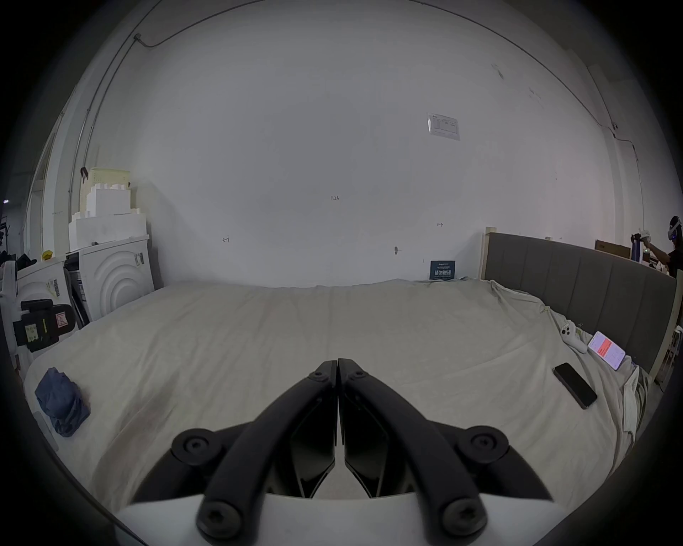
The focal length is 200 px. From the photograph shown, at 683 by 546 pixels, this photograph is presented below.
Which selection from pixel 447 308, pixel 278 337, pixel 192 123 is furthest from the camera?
pixel 192 123

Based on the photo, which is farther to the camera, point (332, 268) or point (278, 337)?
point (332, 268)

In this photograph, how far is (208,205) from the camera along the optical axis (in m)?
0.978

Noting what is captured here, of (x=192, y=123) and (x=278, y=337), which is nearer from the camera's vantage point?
(x=278, y=337)

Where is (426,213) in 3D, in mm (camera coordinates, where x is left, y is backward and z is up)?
(-479, -1046, 340)

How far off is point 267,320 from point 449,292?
2.578 feet

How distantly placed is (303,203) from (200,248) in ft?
2.278

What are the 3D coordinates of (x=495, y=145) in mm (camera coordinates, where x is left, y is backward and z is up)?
(-1061, -938, 884)

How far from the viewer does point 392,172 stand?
0.988 meters

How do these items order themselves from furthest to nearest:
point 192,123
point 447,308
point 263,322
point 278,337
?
point 192,123 > point 447,308 > point 263,322 > point 278,337

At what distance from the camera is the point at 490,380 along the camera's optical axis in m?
0.324

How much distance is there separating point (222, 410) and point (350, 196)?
40.36 inches

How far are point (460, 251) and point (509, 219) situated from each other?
510 millimetres

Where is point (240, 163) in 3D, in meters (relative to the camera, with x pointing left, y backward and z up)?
(0.565, -0.932, 0.617)

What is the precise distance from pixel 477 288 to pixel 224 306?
46.20 inches

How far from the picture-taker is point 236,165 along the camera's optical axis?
93.3 centimetres

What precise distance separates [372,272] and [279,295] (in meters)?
0.517

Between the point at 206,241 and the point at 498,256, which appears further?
the point at 206,241

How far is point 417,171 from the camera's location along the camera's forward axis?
988mm

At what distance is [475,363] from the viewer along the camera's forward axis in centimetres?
38.8

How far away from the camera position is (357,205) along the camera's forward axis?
3.362ft

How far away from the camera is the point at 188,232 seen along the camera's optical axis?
1006 millimetres

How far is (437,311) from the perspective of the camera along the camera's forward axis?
67.7cm
